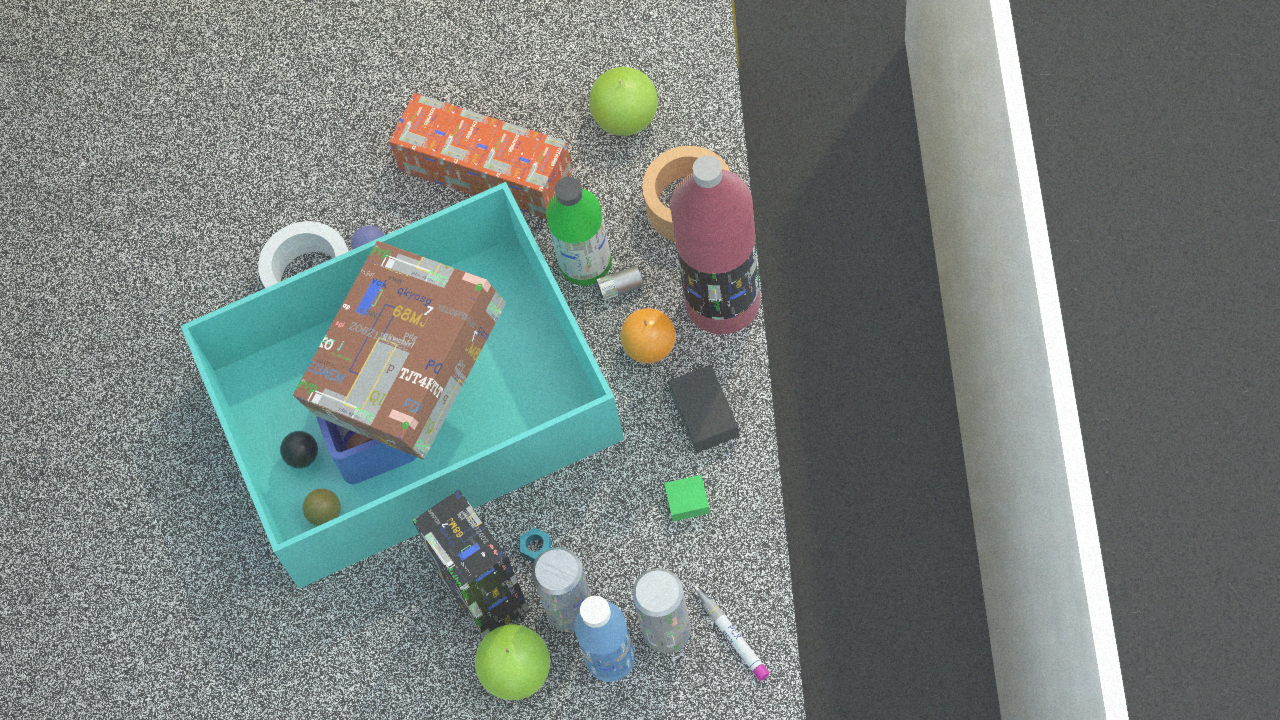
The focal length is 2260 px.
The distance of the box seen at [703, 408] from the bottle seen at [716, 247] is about 0.22 m.
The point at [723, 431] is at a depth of 2.52 m.
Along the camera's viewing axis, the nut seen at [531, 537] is 2.50 m out.
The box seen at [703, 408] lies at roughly 2.53 m from the camera.
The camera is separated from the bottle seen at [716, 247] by 2.40 m.
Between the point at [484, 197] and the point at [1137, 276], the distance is 1.23 m.
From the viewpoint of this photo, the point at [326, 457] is 2.57 m away.
